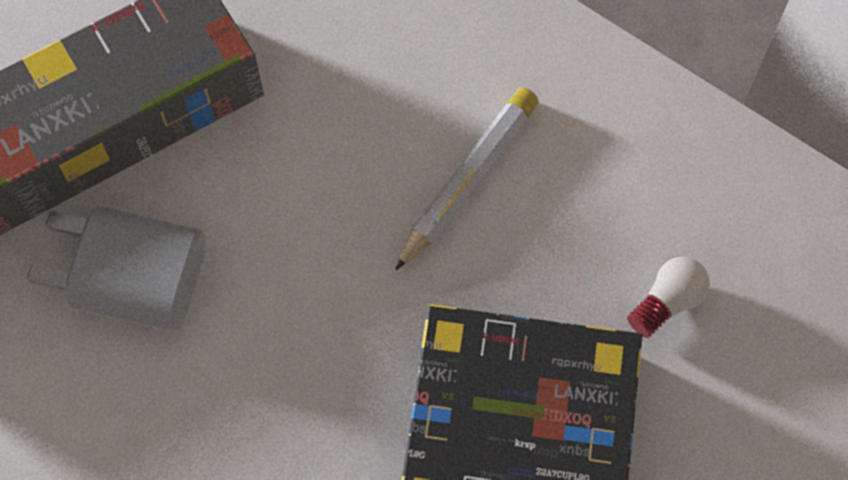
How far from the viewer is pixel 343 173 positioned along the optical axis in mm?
603

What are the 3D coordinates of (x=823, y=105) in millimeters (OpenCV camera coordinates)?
(190, -64, 730)

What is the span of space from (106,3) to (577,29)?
0.633 feet

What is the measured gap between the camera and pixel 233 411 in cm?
56.9

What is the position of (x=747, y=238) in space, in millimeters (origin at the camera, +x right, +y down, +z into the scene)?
(125, -1, 593)

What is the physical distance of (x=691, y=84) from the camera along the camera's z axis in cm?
61.7

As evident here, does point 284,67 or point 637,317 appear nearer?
point 637,317

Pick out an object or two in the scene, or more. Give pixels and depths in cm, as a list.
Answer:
- pencil [469,173]: 59.3 cm

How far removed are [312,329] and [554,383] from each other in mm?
97

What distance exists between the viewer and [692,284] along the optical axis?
56.6cm

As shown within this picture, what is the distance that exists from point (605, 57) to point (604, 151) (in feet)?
0.136

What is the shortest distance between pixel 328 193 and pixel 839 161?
0.281 m

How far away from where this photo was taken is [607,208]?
1.961 ft

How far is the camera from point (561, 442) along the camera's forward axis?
1.763 ft

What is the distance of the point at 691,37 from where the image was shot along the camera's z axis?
1191 mm

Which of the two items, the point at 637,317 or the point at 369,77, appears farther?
the point at 369,77

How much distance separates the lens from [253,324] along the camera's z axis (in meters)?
0.581
